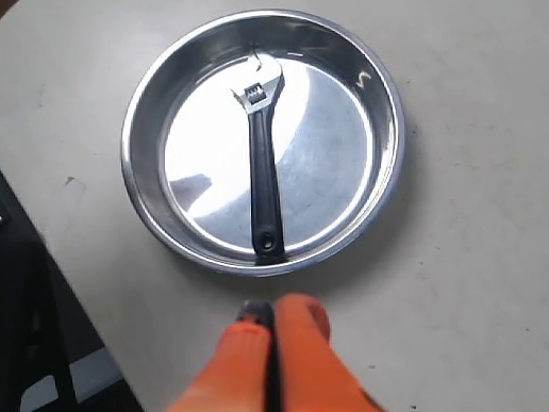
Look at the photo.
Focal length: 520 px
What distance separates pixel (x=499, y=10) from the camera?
47.3 cm
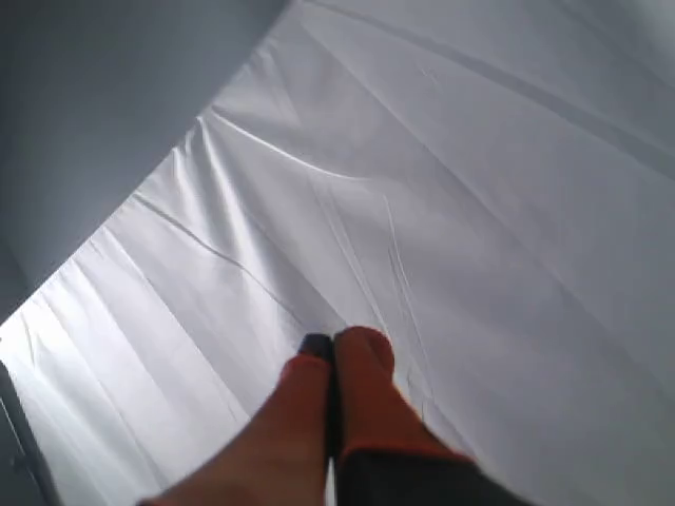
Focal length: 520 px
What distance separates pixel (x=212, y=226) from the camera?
50.1 cm
